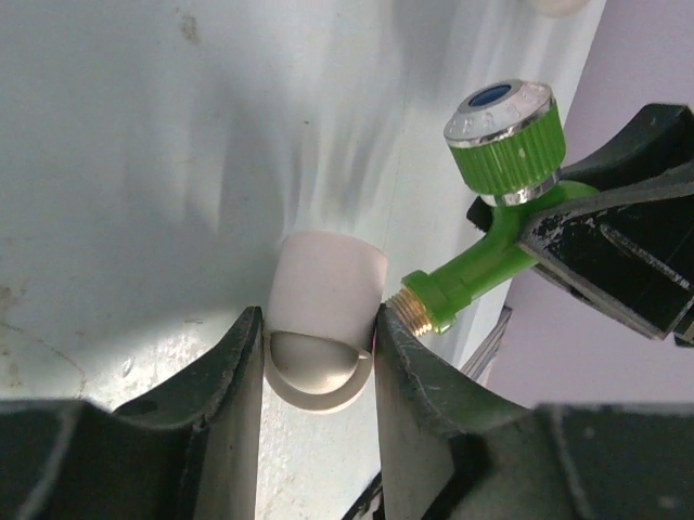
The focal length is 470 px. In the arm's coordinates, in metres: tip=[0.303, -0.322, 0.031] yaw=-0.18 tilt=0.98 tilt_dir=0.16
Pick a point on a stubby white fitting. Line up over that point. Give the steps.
Stubby white fitting: at (330, 276)
Spot straight below the gripper: (265, 288)
Gap right in the image ≈ -0.007 m, after correcting for the viewing angle (in raw pixels, the point is right of the landing spot)
Gap up in the image ≈ 0.023 m
Image right, in the arm's axes = (cos(yaw), sin(yaw)) = (cos(-0.18), sin(-0.18)) = (0.984, -0.179)
Image up, in the arm's axes = (-sin(yaw), cos(yaw)) = (0.179, 0.984)
Move = gap right × image right + gap up × image up = -0.007 × (0.984, -0.179) + 0.023 × (0.179, 0.984) = (-0.003, 0.024) m
New position = tip + move = (0.303, -0.322) + (-0.003, 0.024) = (0.300, -0.298) m
Length of the move = √((-0.003)² + 0.024²) = 0.024 m
Lined up before the move (within 0.02 m)? 0.024 ≥ 0.02, so no
